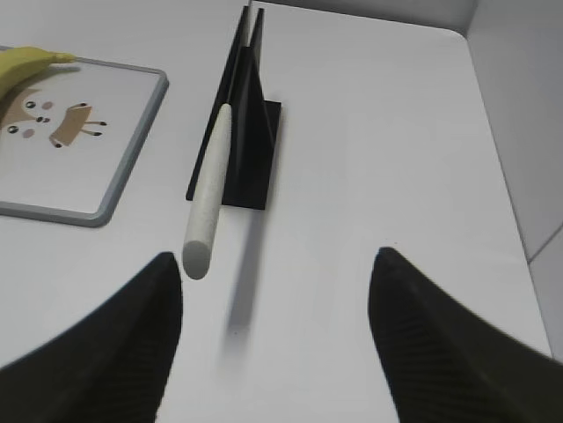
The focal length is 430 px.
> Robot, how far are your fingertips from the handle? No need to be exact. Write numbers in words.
one hundred sixty-nine millimetres
